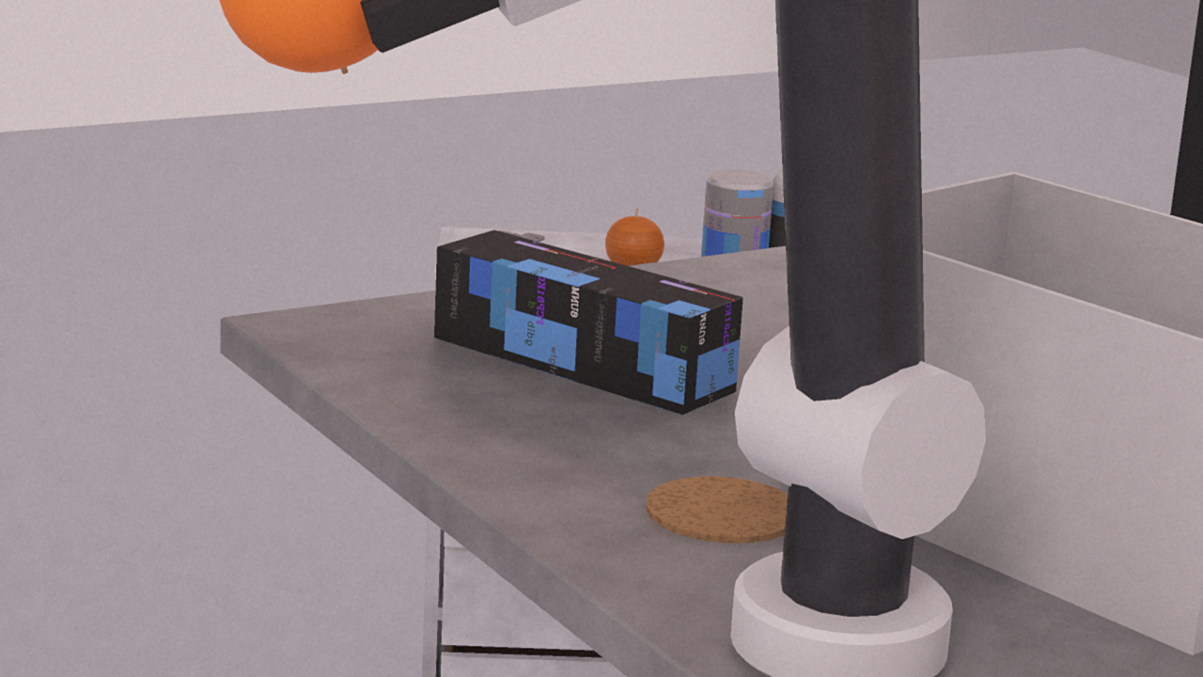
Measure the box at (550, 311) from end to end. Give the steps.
Physical size: about 22.9 cm
Edge pixels: (436, 281), (738, 362)
Size in pixels = sqrt((738 - 436)^2 + (362 - 281)^2) = 313 px
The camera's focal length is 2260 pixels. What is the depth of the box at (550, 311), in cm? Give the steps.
Distance from the camera = focal length * physical size / size in pixels = 2260 * 22.9 / 313 = 165.3 cm
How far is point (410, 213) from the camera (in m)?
5.171
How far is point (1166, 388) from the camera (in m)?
1.183
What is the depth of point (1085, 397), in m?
1.223
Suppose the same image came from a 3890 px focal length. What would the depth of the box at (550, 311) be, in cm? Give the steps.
Distance from the camera = focal length * physical size / size in pixels = 3890 * 22.9 / 313 = 284.6 cm
